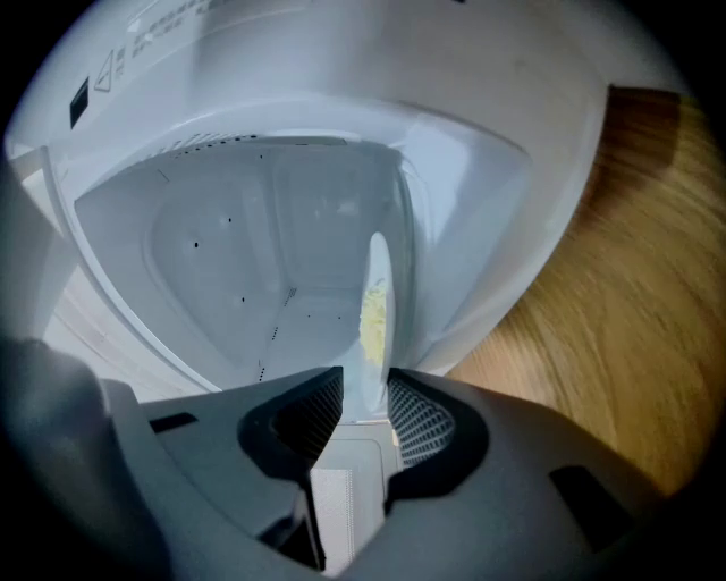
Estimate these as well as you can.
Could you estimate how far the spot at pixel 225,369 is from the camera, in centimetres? about 18.9cm
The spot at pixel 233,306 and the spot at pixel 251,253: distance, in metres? about 0.097m
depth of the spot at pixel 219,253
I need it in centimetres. about 19.2cm
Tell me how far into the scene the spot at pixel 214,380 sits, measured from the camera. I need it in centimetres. about 16.5cm
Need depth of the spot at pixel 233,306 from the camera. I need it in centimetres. about 22.6cm
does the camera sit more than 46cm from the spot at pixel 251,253 no
